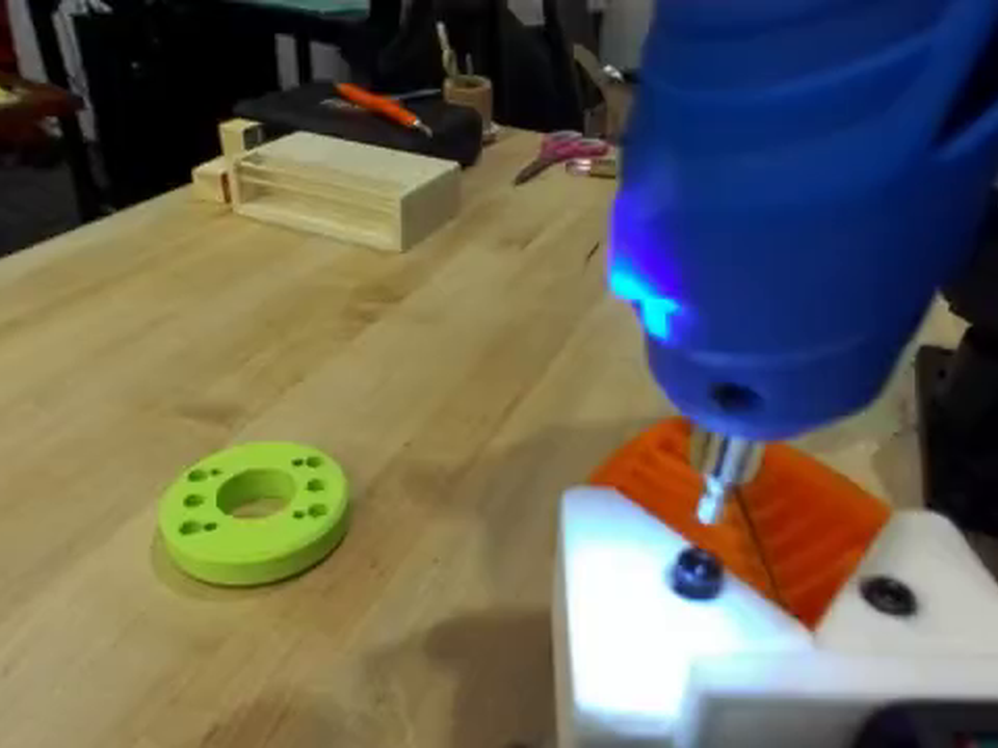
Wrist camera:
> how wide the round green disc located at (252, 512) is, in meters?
about 0.087 meters
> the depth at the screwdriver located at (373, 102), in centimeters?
about 81.4 centimeters
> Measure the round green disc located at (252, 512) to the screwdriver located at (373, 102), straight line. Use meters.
about 0.565 meters
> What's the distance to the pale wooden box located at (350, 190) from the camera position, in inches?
about 26.5 inches
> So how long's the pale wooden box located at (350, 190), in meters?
about 0.212 meters
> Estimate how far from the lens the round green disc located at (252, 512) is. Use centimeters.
about 38.5 centimeters
